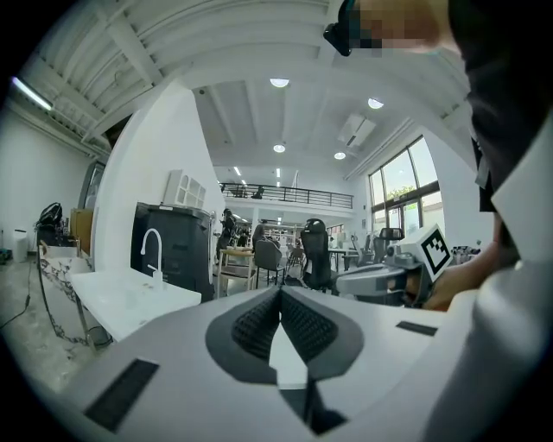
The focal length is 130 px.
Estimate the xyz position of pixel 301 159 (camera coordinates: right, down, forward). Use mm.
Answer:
(1369, -3235, 6396)

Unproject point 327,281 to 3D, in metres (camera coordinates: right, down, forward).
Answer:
(0.559, 0.670, 1.296)

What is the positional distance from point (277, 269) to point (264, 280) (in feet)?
2.635

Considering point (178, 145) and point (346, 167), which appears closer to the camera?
point (178, 145)

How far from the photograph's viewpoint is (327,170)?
6.591 meters

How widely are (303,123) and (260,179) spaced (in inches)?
143.68

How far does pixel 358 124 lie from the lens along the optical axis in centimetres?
367.4

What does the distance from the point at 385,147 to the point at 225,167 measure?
24.395 ft

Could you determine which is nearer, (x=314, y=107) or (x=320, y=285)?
(x=320, y=285)

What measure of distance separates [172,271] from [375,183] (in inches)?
279.23

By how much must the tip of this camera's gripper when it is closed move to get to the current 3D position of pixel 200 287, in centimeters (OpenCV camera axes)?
(-70.2, 57.1, 92.4)

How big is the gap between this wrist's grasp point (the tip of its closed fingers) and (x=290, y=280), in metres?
2.315

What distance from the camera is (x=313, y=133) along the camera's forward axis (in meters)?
5.022

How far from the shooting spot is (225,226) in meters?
3.509

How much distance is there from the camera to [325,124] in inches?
174.07

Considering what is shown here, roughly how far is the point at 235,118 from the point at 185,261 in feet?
20.804

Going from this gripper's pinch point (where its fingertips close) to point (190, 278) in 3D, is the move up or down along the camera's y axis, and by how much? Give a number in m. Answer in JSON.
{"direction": "down", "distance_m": 0.434}

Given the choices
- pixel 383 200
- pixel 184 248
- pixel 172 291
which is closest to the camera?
pixel 172 291

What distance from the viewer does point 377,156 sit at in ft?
14.077

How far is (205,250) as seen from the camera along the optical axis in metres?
1.188

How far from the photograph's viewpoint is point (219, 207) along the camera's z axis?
13.807 feet

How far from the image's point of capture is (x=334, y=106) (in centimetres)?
350.2

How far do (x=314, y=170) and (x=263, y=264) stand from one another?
626.8cm

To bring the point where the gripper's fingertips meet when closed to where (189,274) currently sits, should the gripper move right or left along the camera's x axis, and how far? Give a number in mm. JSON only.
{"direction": "left", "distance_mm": 730}

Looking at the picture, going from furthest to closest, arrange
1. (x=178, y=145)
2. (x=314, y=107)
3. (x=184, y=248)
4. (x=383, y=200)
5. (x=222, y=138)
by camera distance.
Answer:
(x=222, y=138) > (x=383, y=200) > (x=314, y=107) > (x=178, y=145) > (x=184, y=248)

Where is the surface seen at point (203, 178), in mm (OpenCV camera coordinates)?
(-1874, -1105, 3043)

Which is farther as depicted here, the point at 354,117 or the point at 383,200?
the point at 383,200
